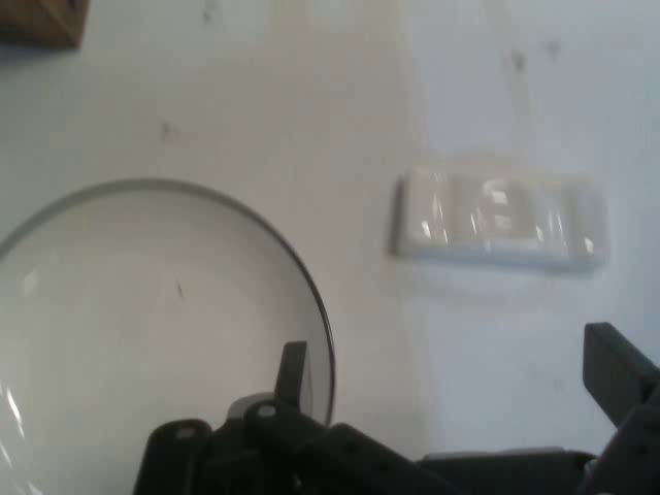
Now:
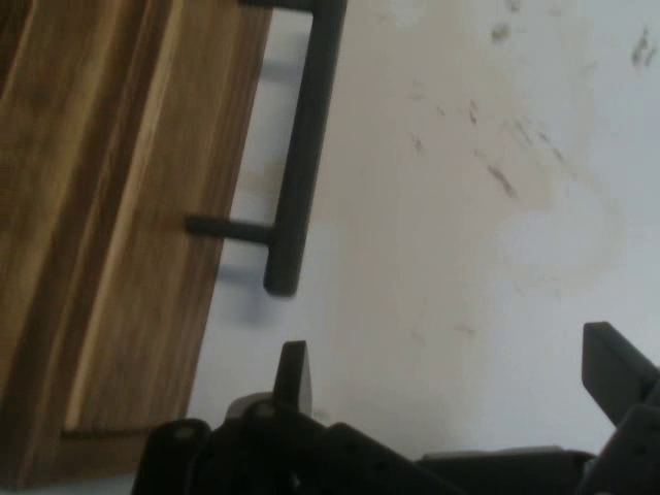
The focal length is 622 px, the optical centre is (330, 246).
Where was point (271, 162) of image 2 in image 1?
out of view
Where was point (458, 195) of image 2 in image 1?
out of view
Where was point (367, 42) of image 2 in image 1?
out of view
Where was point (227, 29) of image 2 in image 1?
out of view
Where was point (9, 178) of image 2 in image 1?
out of view
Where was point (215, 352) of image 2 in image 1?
out of view
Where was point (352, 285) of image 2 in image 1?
out of view
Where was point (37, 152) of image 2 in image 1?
out of view
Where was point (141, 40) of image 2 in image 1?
out of view
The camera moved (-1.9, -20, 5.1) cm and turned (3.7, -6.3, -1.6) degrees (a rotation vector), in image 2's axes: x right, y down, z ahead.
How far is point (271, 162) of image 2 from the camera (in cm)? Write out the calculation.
Match in image 1: out of view, so can't triangulate
Depth by eye ≈ 36.8 cm
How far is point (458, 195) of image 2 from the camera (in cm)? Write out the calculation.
Match in image 1: out of view, so can't triangulate
Depth by eye ≈ 35.0 cm
